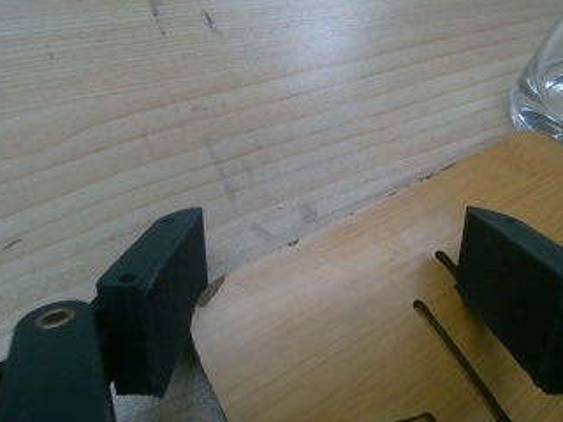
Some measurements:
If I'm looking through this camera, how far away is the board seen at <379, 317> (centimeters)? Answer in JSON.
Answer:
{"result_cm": 8.4}
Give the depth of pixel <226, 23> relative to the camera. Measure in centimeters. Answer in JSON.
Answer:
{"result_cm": 16.6}
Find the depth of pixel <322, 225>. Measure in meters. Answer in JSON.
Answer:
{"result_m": 0.120}
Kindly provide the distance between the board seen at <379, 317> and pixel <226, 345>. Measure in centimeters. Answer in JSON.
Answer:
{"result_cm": 3.4}
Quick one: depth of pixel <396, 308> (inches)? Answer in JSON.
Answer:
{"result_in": 3.4}
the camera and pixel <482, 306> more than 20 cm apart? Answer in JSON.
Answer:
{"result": false}
